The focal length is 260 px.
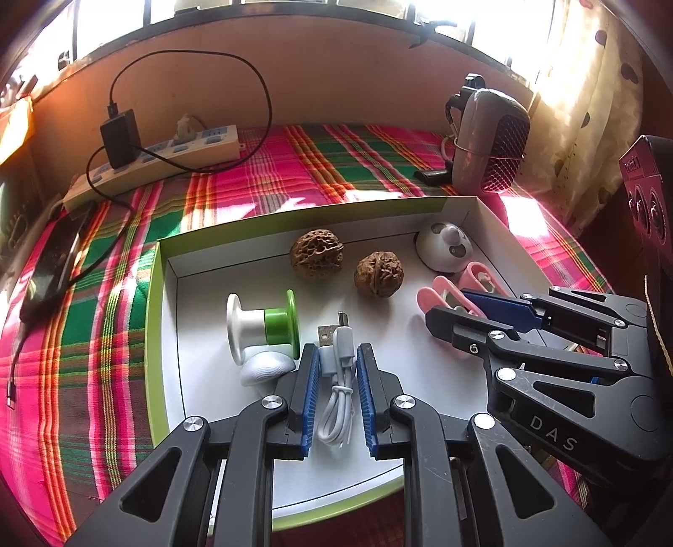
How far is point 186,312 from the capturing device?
13.4 cm

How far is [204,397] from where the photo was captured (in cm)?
10.7

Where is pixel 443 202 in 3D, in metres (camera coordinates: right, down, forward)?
(0.083, -0.064, 0.181)

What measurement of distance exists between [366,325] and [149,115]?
41.8cm

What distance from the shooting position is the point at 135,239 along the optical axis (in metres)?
0.169

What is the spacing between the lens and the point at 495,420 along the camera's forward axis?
0.063 metres

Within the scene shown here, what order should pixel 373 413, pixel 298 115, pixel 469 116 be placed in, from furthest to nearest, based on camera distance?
pixel 298 115, pixel 469 116, pixel 373 413

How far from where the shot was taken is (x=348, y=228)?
0.556 feet

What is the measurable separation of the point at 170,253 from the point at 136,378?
0.076 meters

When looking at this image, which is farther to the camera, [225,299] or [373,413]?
[225,299]

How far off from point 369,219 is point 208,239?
0.341 feet

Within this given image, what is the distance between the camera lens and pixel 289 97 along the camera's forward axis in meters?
0.319

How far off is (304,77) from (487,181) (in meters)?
0.302

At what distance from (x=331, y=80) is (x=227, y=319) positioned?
400mm

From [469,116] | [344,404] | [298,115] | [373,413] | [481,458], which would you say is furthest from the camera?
[298,115]

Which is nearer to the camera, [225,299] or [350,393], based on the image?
[350,393]

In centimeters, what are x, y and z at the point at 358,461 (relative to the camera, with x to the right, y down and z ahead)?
(1.0, 8.1, 9.9)

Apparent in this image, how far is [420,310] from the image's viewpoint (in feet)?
0.507

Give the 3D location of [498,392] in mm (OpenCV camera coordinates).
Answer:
(57, 38, 73)

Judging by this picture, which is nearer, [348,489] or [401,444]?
[401,444]

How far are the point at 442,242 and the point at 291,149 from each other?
0.226 meters

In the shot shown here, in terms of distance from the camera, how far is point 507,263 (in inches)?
6.87

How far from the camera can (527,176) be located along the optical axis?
0.509m
